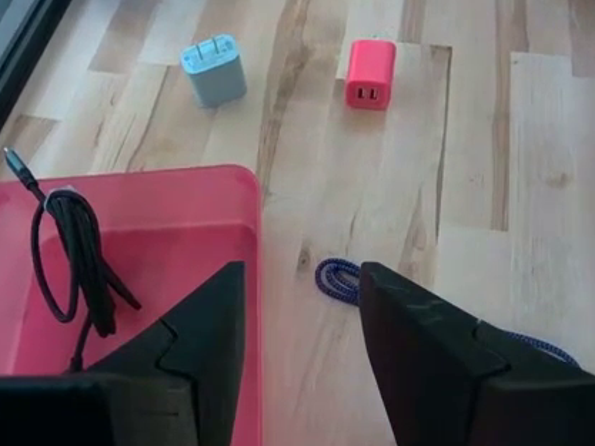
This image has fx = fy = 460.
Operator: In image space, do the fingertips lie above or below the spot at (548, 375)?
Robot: Above.
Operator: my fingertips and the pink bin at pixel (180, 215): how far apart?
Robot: Roughly 22.3 centimeters.
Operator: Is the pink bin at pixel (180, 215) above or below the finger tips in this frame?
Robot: Above.
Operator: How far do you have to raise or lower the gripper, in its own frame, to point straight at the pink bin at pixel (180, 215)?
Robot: Down: 6.4 centimeters.
